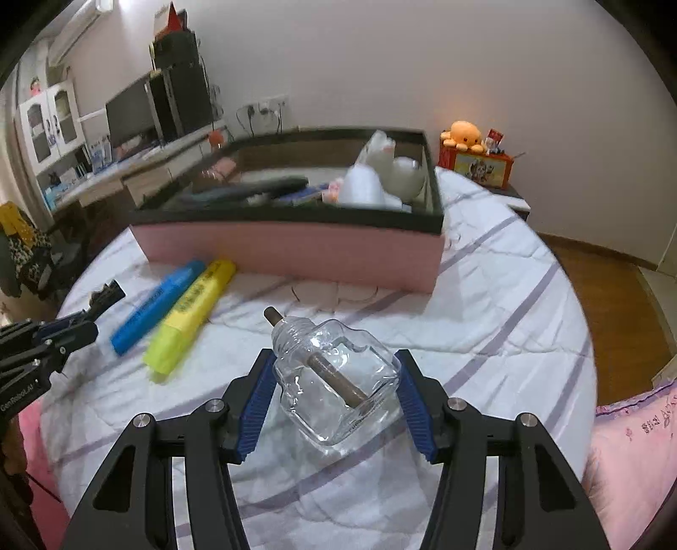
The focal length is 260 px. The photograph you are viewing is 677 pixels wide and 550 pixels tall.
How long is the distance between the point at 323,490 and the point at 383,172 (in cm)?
23.0

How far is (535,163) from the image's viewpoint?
0.96 meters

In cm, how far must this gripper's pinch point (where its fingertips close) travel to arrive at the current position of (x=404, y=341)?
4.0

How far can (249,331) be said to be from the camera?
15.3 cm

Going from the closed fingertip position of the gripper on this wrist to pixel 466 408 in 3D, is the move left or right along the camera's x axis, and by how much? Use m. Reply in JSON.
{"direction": "right", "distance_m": 0.042}

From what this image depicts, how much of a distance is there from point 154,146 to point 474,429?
1.47 m

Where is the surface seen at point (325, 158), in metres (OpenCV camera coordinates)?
(-0.011, -0.182, 0.328)

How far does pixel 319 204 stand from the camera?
0.14m

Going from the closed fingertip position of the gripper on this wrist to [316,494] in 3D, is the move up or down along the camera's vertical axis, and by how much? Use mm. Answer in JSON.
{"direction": "down", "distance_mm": 51}

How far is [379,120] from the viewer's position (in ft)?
3.38

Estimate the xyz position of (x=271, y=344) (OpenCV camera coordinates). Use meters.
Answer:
(-0.036, 0.031, 0.146)

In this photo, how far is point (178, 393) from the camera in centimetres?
12.4

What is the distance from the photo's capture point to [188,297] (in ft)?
0.53

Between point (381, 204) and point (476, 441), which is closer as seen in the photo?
point (476, 441)

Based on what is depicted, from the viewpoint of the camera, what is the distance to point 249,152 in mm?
344

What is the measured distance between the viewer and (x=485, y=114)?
878 millimetres

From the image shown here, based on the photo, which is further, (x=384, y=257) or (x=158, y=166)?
(x=158, y=166)

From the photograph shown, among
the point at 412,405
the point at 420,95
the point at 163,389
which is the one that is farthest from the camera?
the point at 420,95

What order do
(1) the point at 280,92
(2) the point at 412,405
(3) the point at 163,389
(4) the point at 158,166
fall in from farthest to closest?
(1) the point at 280,92, (4) the point at 158,166, (3) the point at 163,389, (2) the point at 412,405

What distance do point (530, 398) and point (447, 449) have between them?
0.268 ft

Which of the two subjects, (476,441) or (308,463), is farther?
(308,463)

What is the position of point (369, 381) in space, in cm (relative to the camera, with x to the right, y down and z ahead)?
(1.5, 3.7, 10.1)

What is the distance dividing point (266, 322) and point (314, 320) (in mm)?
30

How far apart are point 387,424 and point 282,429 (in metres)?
0.05

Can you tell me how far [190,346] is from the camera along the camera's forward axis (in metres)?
0.15

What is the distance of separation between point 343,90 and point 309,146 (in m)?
0.95

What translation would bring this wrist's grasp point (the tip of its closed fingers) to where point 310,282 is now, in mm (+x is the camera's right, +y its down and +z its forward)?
(-17, -41, 49)
